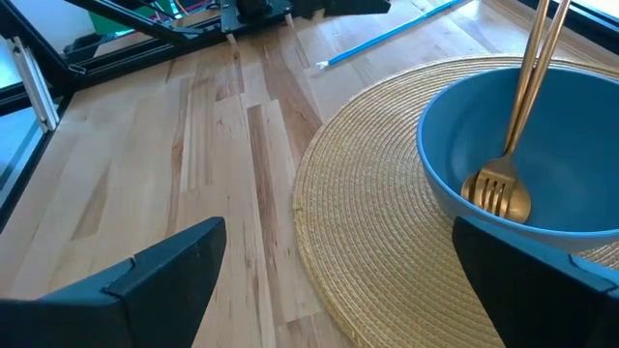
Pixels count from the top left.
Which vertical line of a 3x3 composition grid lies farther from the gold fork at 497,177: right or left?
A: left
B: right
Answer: A
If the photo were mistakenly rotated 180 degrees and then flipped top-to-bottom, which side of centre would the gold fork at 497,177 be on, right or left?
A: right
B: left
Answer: B
